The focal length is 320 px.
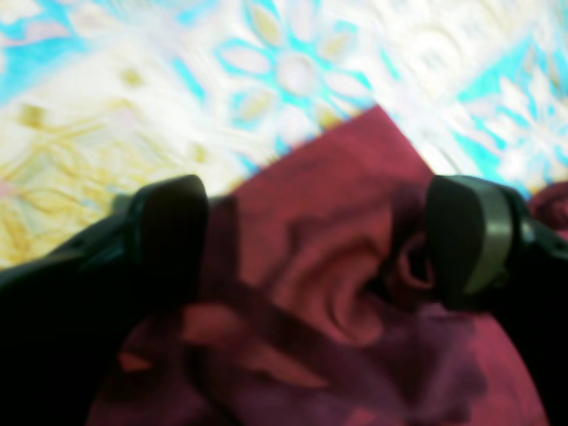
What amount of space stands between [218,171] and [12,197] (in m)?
0.068

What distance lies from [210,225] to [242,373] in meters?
0.047

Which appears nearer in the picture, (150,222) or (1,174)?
(150,222)

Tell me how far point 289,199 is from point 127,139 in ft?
0.208

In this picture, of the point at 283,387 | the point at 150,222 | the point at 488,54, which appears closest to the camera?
the point at 150,222

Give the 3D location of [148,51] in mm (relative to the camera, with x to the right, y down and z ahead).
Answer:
(-49, -60, 127)

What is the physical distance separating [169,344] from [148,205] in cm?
5.2

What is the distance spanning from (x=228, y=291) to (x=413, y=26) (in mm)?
138

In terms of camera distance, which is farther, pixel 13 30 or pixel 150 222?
pixel 13 30

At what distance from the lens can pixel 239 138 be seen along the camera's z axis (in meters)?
0.128

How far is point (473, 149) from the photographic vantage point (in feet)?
0.451

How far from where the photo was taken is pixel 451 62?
14.0 centimetres

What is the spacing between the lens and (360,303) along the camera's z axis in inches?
4.21

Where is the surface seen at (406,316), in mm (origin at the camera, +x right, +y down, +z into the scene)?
(43, 37, 108)

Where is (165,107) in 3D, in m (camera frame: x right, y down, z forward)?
(-0.043, -0.039, 0.126)

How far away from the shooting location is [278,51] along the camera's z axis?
13.2 cm

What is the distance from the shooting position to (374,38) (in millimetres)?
137

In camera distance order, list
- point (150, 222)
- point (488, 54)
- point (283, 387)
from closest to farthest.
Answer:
point (150, 222)
point (283, 387)
point (488, 54)

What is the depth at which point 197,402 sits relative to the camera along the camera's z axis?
0.332ft

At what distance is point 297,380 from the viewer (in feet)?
0.338

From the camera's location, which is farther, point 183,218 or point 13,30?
point 13,30

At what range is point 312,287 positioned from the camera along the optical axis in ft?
0.344

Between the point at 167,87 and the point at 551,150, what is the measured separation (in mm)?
175
